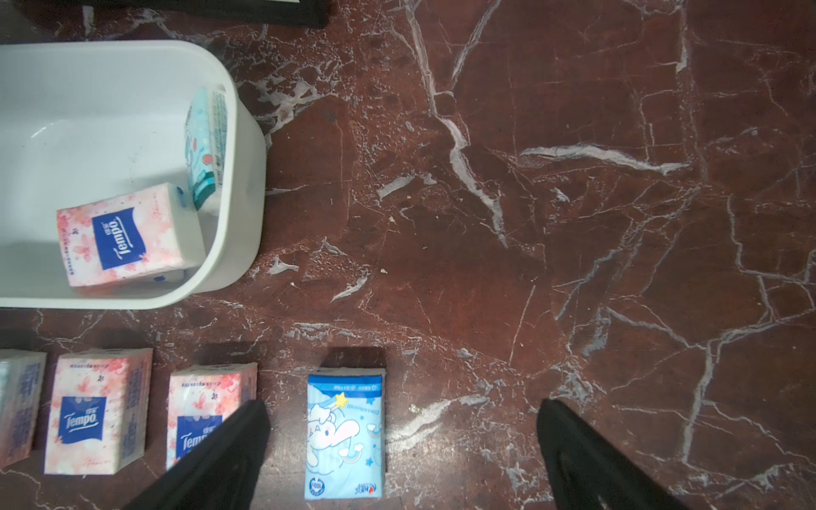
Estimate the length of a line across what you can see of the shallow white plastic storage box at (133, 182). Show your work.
Actual span ≈ 16.4 cm
Edges: (133, 41), (133, 308)
Span in the image = 308 − 41 = 267 px
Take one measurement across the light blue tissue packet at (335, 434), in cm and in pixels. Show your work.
Actual span ≈ 5.1 cm
Edges: (307, 434), (382, 435)
Span in the image = √((382 − 307)² + (435 − 434)²) = 75 px
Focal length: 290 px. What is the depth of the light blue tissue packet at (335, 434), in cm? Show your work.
Distance from the camera = focal length × actual span / span in the image = 290 × 5.1 / 75 = 19.7 cm
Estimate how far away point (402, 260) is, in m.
0.233
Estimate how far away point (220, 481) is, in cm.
7.3
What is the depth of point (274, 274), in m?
0.237
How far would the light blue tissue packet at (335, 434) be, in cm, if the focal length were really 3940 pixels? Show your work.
Distance from the camera = focal length × actual span / span in the image = 3940 × 5.1 / 75 = 267.9 cm
